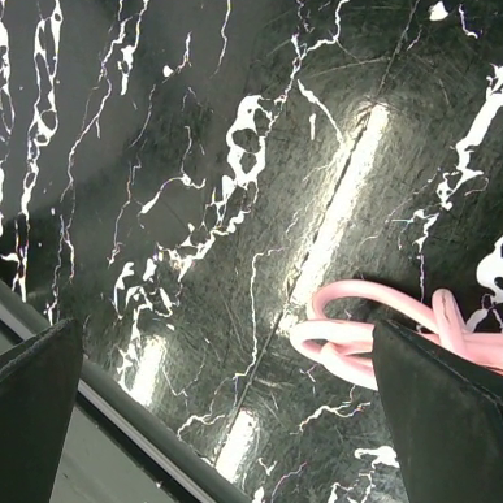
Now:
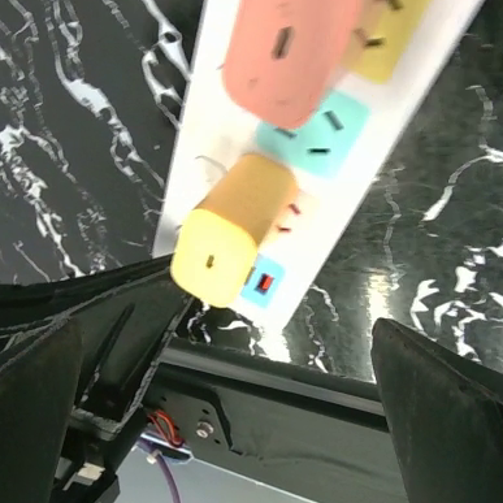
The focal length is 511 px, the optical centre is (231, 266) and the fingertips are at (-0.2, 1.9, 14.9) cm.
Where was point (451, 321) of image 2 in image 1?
[134, 304]
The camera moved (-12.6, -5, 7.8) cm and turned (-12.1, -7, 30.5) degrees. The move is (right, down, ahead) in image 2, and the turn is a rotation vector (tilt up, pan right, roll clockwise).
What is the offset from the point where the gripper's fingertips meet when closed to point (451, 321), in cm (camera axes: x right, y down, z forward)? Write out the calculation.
In image 1: (134, 304)
Lens distortion: small
Without the rotation = (134, 304) rotated by (12.1, 7, -30.5) degrees = (199, 228)
Disparity in x = 199 − 451 = -252 px
Pixels from centre = 199 − 231 = -32 px
Depth = (focal length × move right − pixels from centre × move ahead) / disparity = (511 × (-12.6) − (-32) × 7.8) / (-252) = (-6438.6 − (-249.6)) / (-252) = -6189 / (-252) = 24.6 cm
Right of the camera = (x − centre x) × depth / focal length = (451 − 231) × 24.6 / 511 = 10.6 cm
Down from the camera = (y − centre y) × depth / focal length = (321 − 266) × 24.6 / 511 = 2.6 cm
Offset = (right, down, depth) − fingertips = (10.6, 2.6, 24.6) − (-0.2, 1.9, 14.9) = (10.8, 0.7, 9.7) cm
If I closed now, would that point be between the fingertips? no
